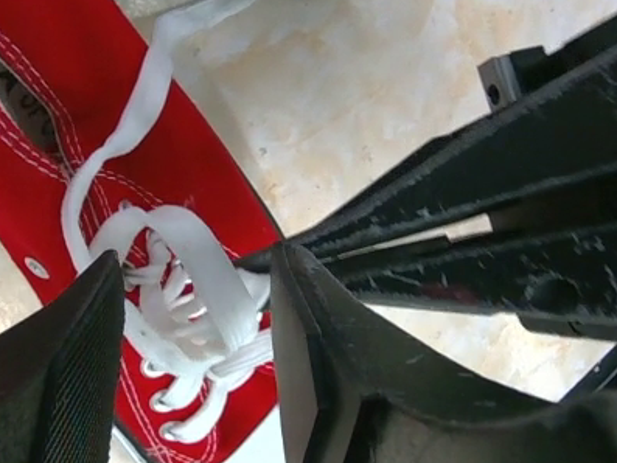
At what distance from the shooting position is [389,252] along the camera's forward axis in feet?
0.52

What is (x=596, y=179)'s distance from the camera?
0.14 metres

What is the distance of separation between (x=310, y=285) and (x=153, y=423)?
0.12 meters

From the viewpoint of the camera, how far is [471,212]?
0.484 feet

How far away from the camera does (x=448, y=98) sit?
0.31 m

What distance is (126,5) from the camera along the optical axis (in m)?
0.22

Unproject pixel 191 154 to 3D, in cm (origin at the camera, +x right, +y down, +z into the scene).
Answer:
(-3.5, -2.3, 19.7)

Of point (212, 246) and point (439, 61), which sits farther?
point (439, 61)

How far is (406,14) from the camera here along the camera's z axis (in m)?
0.29

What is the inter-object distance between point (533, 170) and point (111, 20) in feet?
0.35

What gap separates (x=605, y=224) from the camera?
0.431 feet

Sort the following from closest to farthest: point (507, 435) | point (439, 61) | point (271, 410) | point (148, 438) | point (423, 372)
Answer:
1. point (507, 435)
2. point (423, 372)
3. point (148, 438)
4. point (271, 410)
5. point (439, 61)

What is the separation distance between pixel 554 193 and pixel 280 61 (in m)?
0.14

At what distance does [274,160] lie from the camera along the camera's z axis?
267 mm

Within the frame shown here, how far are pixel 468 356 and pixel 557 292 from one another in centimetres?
22.1

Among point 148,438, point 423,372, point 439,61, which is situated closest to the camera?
point 423,372

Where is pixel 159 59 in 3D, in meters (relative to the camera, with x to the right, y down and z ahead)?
(-0.039, -0.045, 0.170)

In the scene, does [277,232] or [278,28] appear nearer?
[277,232]

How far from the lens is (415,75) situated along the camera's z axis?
29.8 centimetres

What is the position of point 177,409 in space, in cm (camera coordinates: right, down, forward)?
(-4.1, 5.5, 20.9)

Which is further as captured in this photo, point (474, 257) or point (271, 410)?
point (271, 410)

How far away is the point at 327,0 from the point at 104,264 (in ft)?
0.60

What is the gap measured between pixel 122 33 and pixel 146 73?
0.046 feet
